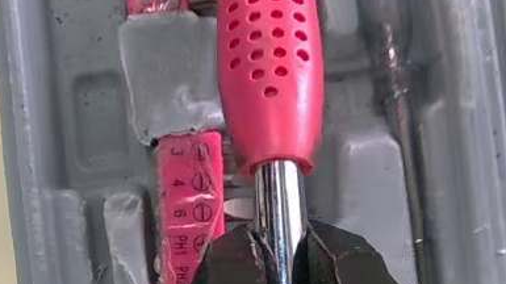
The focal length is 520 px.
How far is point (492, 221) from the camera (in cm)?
12.5
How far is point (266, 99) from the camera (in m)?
0.102
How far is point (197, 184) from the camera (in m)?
0.128
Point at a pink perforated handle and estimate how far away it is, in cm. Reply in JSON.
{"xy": [270, 38], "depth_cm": 10.5}
